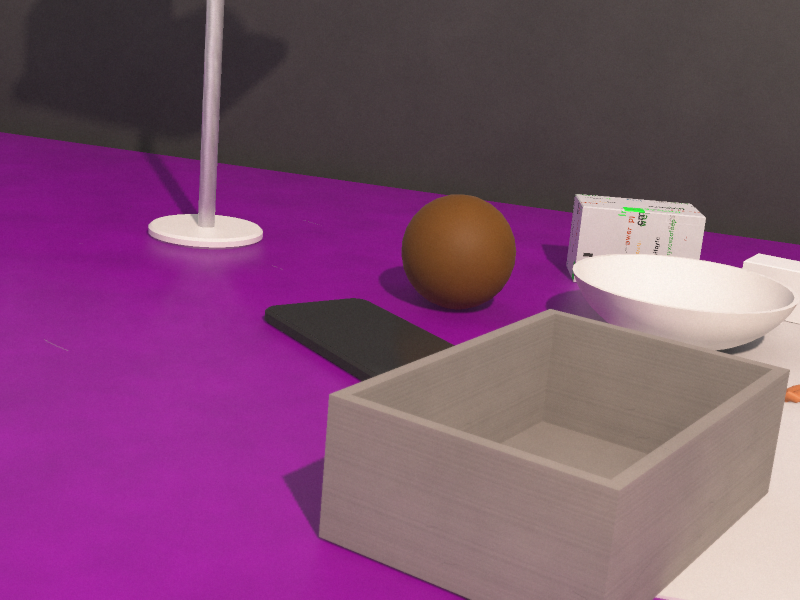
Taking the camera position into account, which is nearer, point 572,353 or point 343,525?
point 343,525

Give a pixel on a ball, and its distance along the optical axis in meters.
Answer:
(458, 251), 0.739 meters

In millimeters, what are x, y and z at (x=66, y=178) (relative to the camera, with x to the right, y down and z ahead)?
(-295, -108, 1082)

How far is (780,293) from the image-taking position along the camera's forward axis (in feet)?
2.492

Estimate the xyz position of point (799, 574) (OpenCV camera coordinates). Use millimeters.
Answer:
(151, 104, 463)

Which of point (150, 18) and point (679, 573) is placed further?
point (150, 18)

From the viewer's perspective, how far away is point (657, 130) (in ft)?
3.651

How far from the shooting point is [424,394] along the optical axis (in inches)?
19.27

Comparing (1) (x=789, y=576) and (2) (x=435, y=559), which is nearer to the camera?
(2) (x=435, y=559)

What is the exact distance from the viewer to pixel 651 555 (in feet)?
1.387

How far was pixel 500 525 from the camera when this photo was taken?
0.411 m

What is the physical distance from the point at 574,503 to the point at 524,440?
0.556 feet

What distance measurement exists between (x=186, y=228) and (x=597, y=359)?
0.424 meters

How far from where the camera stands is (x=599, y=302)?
722mm

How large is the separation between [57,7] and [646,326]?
2.677 ft

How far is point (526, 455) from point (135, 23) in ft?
3.140

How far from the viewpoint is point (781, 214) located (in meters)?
1.097

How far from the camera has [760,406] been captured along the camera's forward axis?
494 millimetres

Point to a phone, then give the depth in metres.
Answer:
(355, 335), 0.682 metres
